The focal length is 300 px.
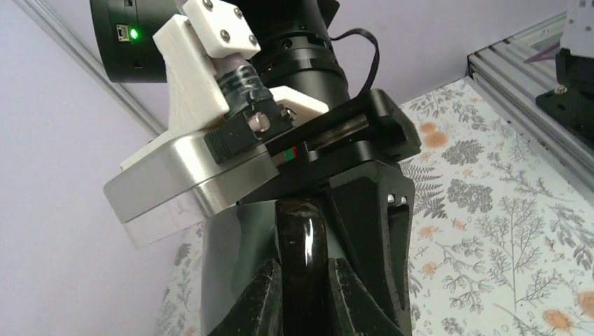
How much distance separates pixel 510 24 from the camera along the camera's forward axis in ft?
2.084

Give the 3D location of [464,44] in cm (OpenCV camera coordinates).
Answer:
(36.5, -26.9, 65.7)

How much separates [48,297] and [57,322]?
0.123 ft

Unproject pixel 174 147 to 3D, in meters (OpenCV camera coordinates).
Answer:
(-0.035, -0.006, 0.086)

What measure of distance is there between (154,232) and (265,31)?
118mm

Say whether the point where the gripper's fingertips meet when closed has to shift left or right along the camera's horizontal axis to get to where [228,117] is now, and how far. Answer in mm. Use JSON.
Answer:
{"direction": "left", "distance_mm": 23}

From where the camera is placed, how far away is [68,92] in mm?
570

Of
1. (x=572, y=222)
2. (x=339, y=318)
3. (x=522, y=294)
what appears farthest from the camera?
(x=572, y=222)

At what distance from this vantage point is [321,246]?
9.4 cm

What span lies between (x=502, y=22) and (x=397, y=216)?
696mm

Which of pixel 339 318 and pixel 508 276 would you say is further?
pixel 508 276

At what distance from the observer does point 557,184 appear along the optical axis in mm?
400

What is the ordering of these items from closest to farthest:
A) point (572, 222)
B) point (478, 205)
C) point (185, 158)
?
point (185, 158)
point (572, 222)
point (478, 205)

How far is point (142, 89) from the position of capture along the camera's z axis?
692mm

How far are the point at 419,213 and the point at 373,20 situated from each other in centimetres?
40.3

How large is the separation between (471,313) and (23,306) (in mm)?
566

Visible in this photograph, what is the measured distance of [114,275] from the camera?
1.729ft

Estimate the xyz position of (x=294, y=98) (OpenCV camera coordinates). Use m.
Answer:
(-0.002, -0.030, 0.134)

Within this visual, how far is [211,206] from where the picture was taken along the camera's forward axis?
0.087m

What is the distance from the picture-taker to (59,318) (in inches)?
16.88

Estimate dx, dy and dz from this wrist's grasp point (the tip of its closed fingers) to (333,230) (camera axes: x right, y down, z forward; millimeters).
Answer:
(13, -8, 30)

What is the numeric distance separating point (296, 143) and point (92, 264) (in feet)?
1.735

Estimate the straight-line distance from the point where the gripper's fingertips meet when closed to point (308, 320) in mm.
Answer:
13

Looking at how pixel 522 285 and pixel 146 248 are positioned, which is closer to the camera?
pixel 522 285

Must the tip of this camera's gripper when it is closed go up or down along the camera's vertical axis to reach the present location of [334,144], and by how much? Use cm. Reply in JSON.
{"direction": "up", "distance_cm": 4.4}

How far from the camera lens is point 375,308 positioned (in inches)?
2.44

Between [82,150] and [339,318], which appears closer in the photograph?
[339,318]
